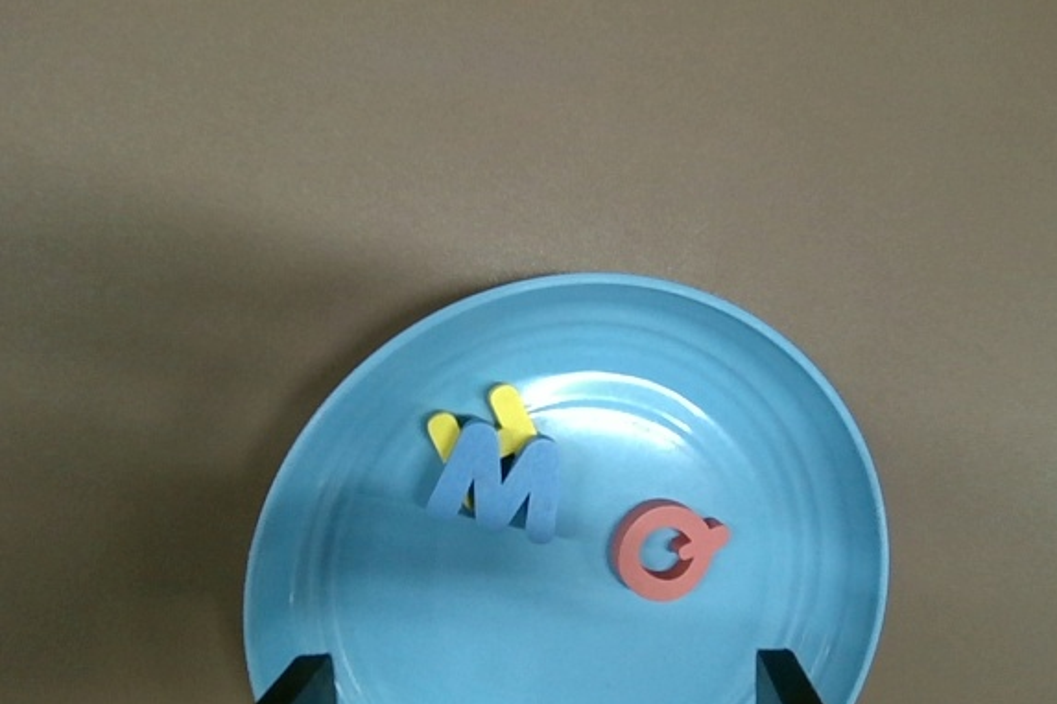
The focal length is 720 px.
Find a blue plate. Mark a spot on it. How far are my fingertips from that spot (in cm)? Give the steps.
Where the fingertips would meet: at (547, 660), depth ≈ 16.4 cm
Blue plate: at (526, 701), depth ≈ 23.3 cm
Forward = object depth - fingertip depth = 23.3 - 16.4 = 6.9 cm
Right of the fingertips ≈ -1.2 cm
Down from the fingertips ≈ 3.9 cm
Distance = sqrt(forward^2 + right^2 + down^2) = sqrt(6.9^2 + (-1.2)^2 + 3.9^2) = 8.0 cm
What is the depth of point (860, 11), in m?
0.235
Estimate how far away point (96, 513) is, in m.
0.202
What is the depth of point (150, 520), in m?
0.205
